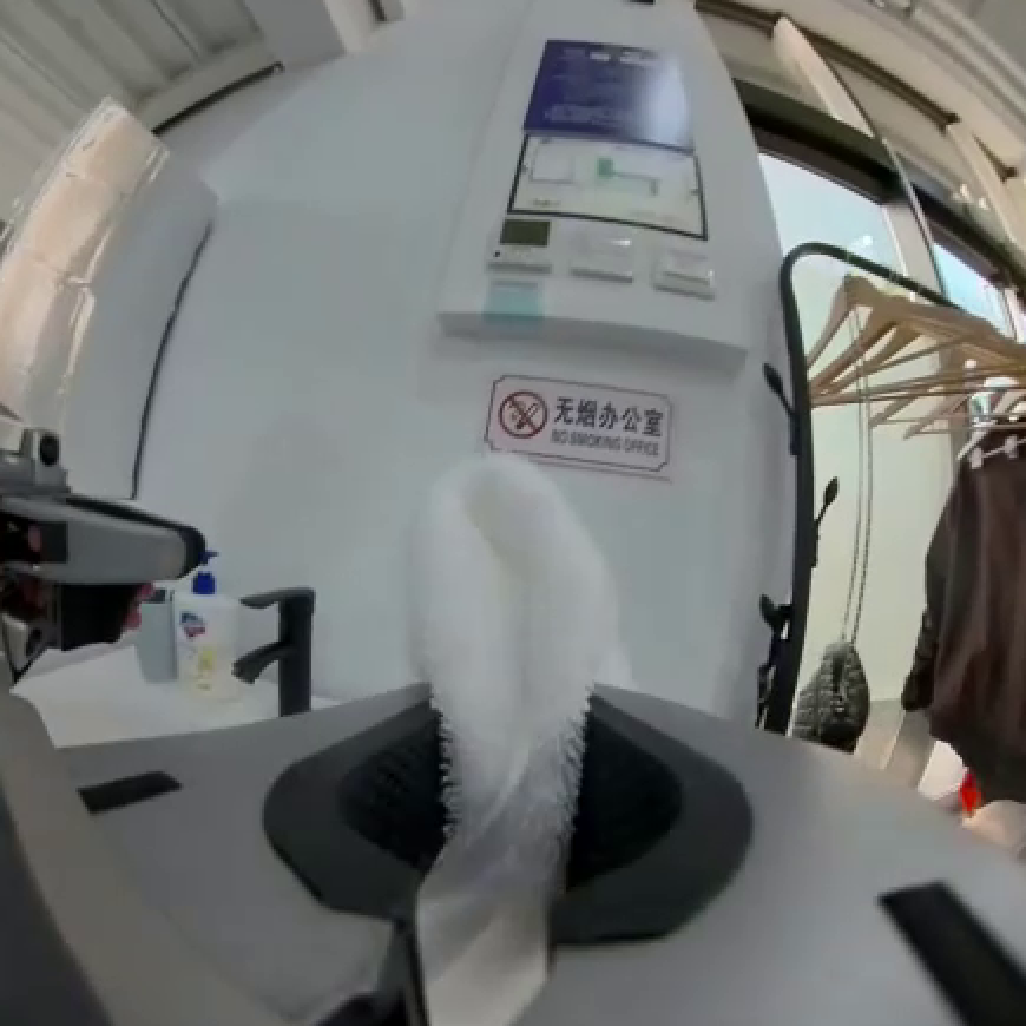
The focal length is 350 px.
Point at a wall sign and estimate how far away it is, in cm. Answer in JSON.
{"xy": [579, 428], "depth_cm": 46.2}
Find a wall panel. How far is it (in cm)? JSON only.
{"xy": [595, 182], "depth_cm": 43.3}
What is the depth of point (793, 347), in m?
0.380
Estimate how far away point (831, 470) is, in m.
0.608
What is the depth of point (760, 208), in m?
0.423
